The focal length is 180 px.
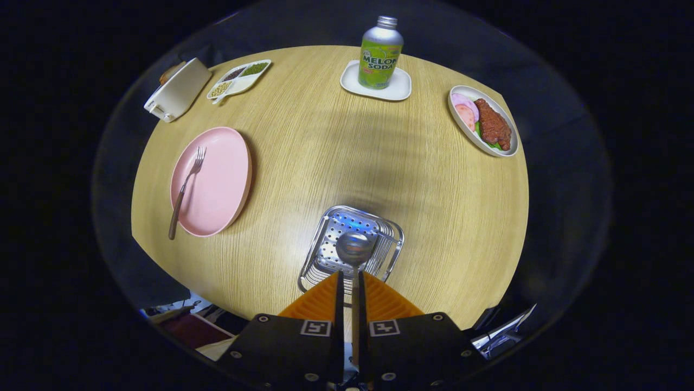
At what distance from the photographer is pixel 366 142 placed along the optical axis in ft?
0.823

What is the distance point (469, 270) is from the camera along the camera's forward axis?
0.235 meters

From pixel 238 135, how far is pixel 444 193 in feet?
1.101

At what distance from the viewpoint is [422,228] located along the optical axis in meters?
0.240

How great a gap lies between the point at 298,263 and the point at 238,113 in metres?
0.330

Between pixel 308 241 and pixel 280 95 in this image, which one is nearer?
pixel 308 241

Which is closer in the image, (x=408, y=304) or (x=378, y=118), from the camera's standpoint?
(x=408, y=304)

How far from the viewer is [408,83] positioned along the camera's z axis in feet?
0.839

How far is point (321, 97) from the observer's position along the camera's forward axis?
0.258 m

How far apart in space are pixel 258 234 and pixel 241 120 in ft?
0.781

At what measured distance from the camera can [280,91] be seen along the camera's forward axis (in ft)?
0.847

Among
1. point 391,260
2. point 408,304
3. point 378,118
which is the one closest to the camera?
point 408,304

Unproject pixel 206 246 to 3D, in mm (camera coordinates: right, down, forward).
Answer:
(-254, 89, 225)

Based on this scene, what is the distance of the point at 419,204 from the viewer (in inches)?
9.60

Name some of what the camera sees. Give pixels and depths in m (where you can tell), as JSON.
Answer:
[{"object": "white square tray", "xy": [398, 87], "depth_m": 0.261}, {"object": "metal spoon", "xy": [354, 248]}]

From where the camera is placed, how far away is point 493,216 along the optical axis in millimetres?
246

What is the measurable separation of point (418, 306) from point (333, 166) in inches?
11.22

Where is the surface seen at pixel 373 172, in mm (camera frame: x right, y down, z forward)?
(33, -48, 246)
